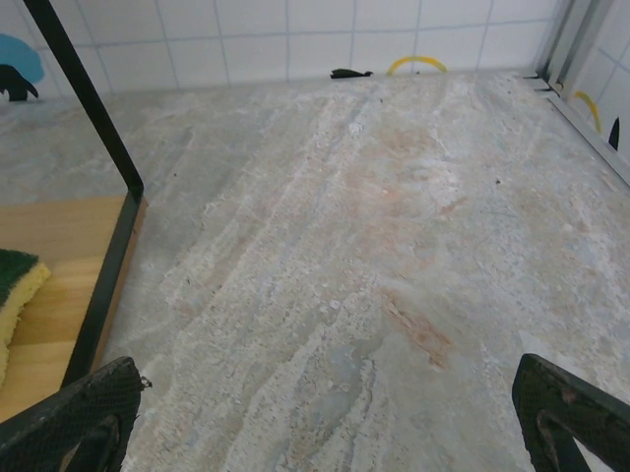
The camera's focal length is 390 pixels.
The forward offset of the bottom board @ x=59, y=246 from the gripper's fingertips along the gripper's pointing direction is 154 mm.
